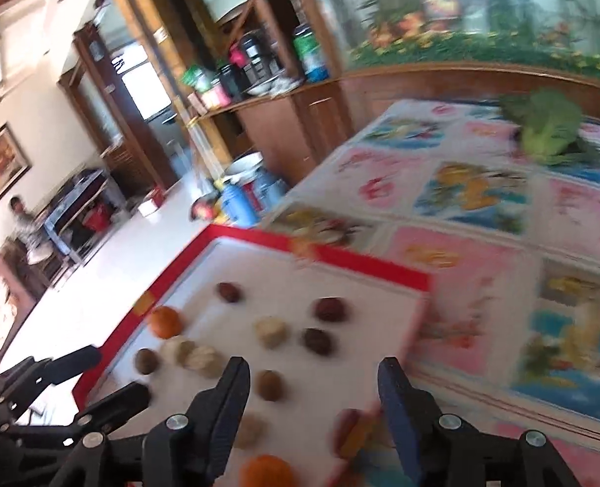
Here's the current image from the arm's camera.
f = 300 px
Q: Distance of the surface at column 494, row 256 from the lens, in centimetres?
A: 22.4 cm
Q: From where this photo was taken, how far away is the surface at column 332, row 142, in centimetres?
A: 148.1 cm
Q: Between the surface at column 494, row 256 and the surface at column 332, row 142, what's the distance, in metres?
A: 1.362 m
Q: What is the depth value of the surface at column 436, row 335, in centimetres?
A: 19.4 cm
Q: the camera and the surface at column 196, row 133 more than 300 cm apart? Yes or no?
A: no
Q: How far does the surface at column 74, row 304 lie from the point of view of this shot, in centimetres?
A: 225.1 cm
